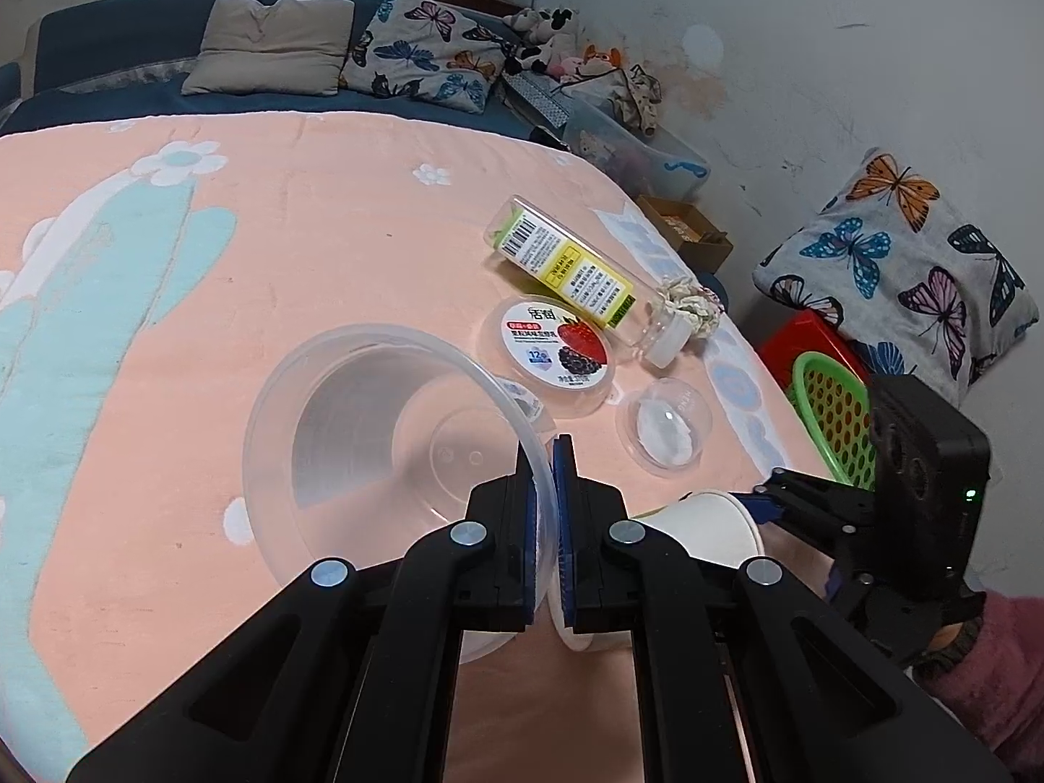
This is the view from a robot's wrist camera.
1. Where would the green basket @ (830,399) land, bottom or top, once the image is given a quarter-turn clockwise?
bottom
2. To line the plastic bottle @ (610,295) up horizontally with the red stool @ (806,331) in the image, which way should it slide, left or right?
right
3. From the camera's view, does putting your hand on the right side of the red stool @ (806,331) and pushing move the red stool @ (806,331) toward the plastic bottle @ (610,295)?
yes
